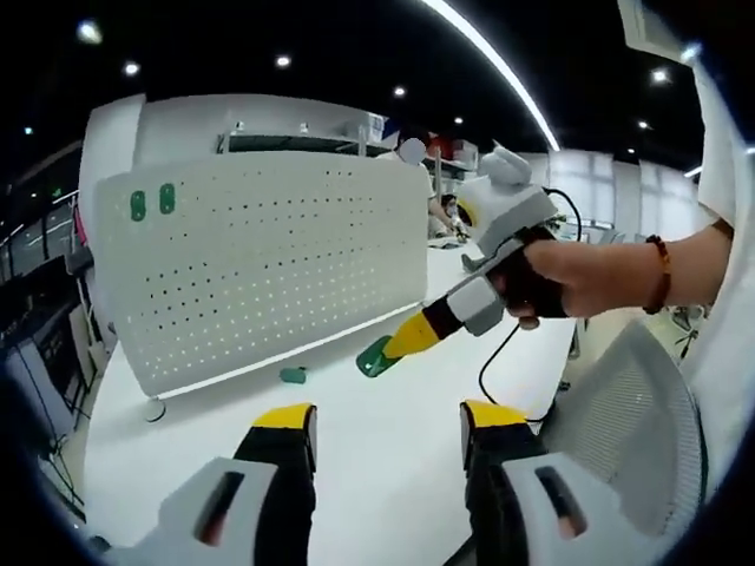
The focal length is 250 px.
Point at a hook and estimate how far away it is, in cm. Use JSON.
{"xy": [375, 357], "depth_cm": 19.7}
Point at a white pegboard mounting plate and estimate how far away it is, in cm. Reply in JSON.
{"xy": [258, 261], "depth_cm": 37.2}
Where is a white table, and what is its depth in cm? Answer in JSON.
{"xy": [389, 472], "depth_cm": 22.2}
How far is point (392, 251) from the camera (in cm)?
57.4
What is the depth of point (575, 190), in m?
3.96
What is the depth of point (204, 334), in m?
0.33
